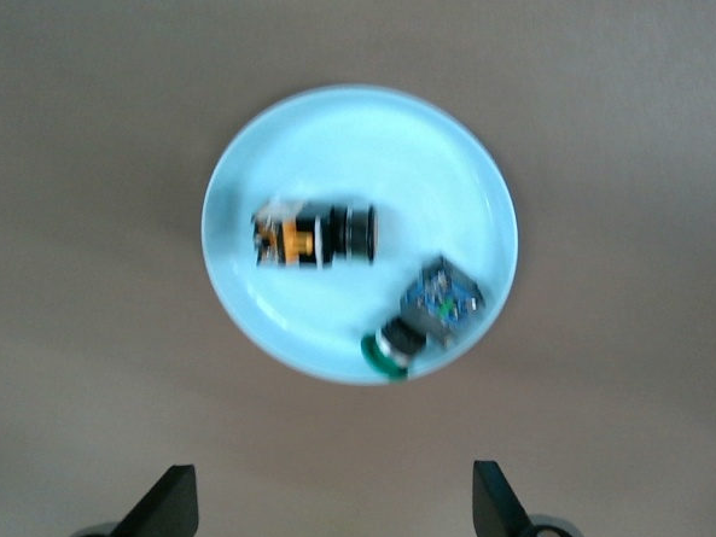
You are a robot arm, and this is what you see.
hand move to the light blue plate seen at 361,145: 7 mm right, 137 mm up, 109 mm forward
